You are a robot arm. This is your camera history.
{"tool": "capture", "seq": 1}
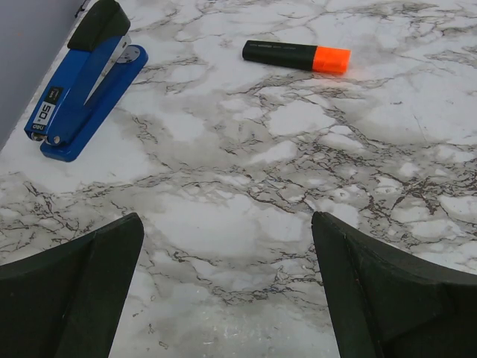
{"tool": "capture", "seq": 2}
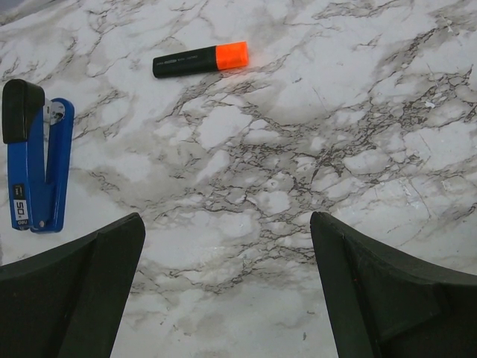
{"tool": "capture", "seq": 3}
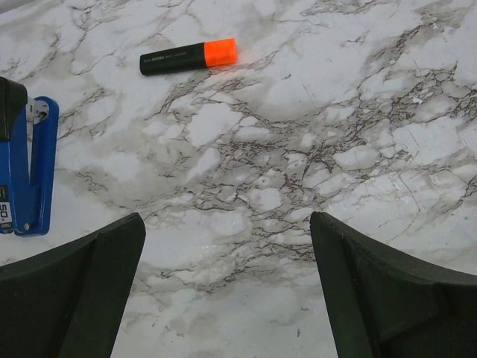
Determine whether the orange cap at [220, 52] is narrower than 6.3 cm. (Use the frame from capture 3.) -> Yes.
